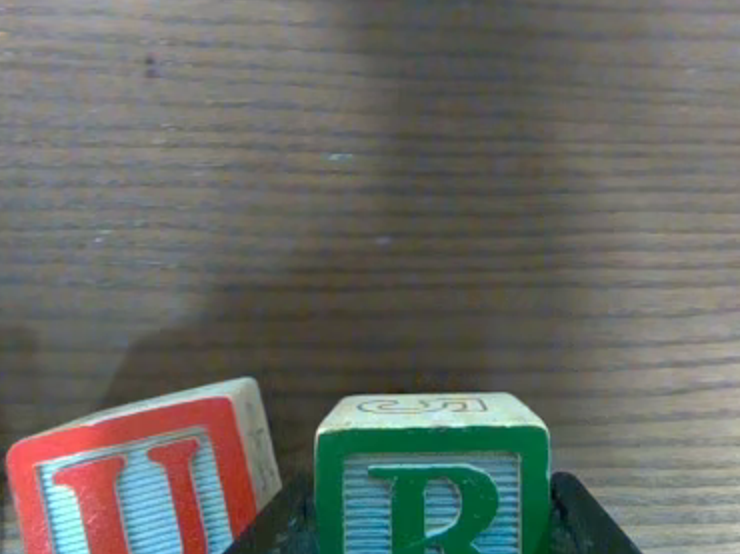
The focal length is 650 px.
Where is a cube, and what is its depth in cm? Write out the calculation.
Location: (431, 461)
Edges: (317, 518), (549, 518)
Apparent size = 549 − 317 = 232 px
Actual size ≈ 2.8 cm
Distance = focal length × actual size ÷ apparent size = 650 × 2.8 ÷ 232 = 7.8 cm
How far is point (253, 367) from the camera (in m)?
0.118
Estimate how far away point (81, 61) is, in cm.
11.7
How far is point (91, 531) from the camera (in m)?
0.085
